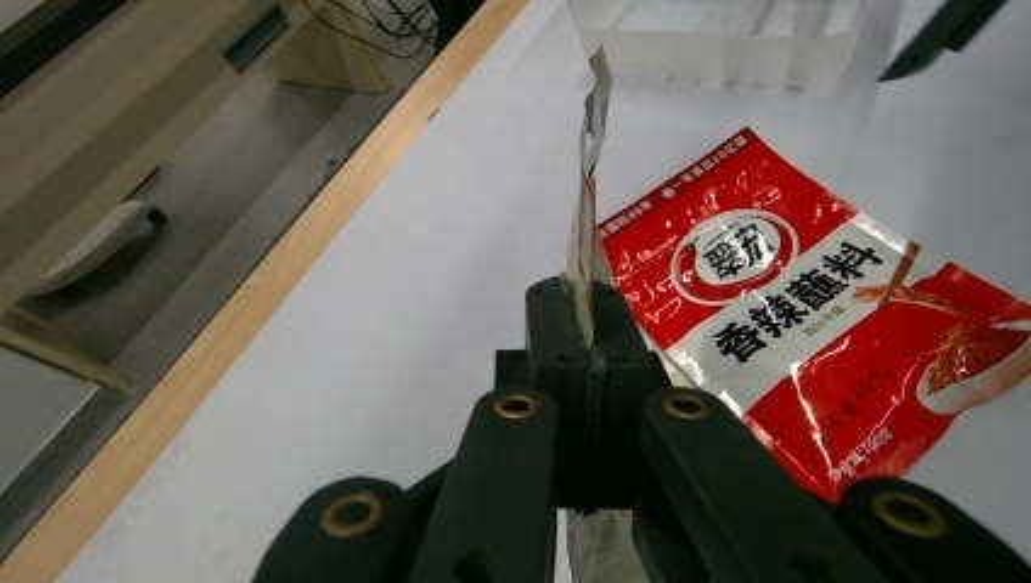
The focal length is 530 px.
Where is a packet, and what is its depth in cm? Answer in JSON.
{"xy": [847, 336], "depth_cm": 28.4}
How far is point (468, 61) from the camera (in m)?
0.610
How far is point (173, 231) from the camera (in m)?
1.647
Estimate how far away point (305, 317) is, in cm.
43.3
